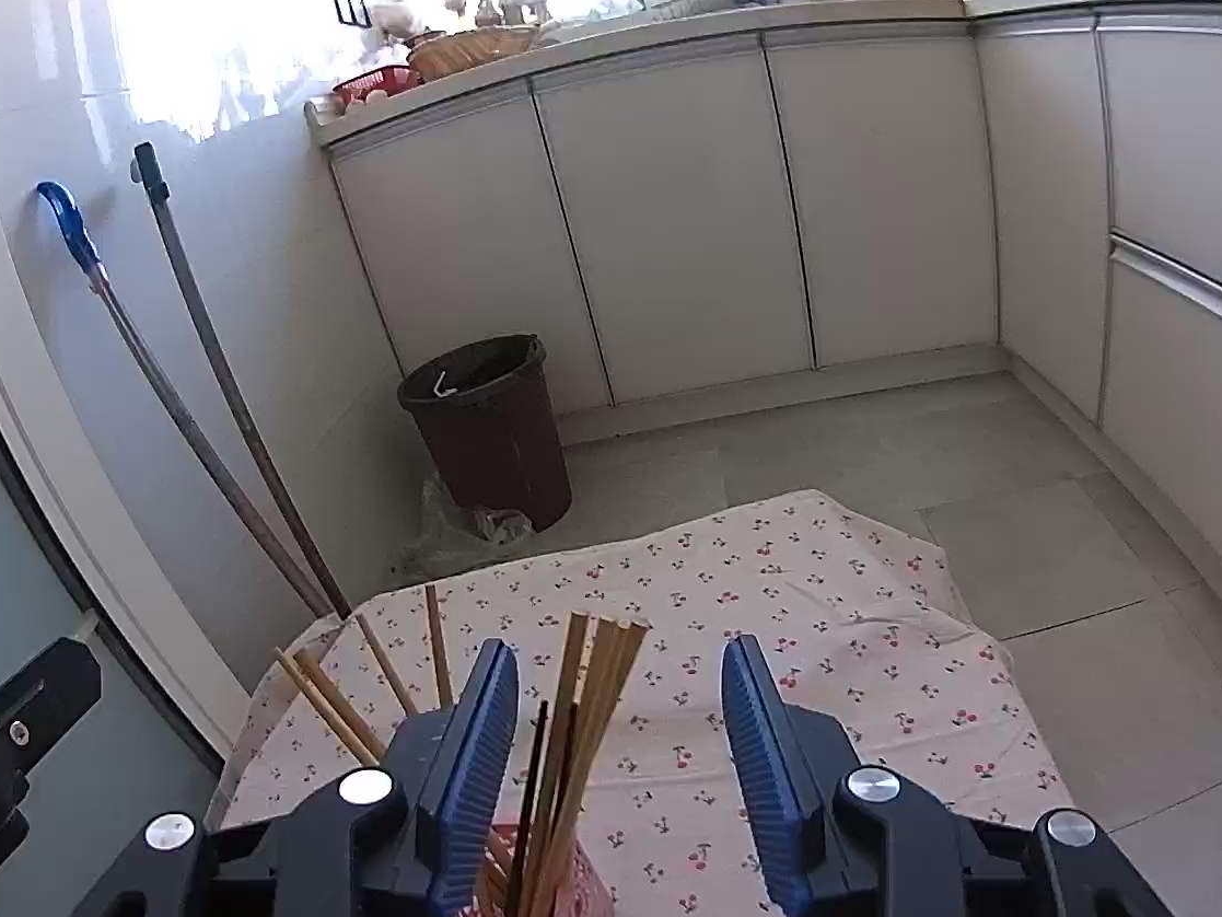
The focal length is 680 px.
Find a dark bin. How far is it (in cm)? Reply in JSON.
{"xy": [478, 405], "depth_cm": 100.4}
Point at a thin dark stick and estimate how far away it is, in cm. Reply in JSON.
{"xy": [514, 879], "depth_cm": 28.3}
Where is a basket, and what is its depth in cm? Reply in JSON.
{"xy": [454, 54], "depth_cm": 103.3}
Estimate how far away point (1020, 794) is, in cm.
32.6
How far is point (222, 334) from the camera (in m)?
0.754
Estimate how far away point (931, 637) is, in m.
0.452
